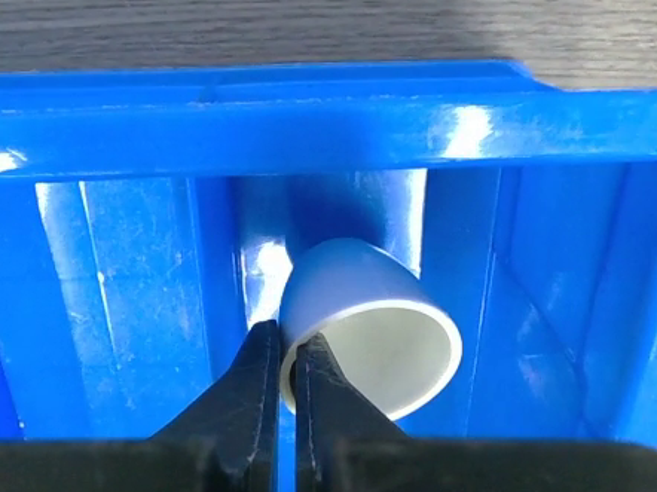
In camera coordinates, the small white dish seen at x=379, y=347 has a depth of 6.2 inches.
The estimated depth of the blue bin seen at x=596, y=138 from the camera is 3.4 inches.
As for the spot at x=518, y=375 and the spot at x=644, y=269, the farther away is the spot at x=518, y=375.
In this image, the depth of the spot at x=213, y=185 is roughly 6.7 inches.
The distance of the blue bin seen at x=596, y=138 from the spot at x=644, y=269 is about 1.4 inches.
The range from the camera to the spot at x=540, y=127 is 3.4 inches.
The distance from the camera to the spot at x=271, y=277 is 7.2 inches.
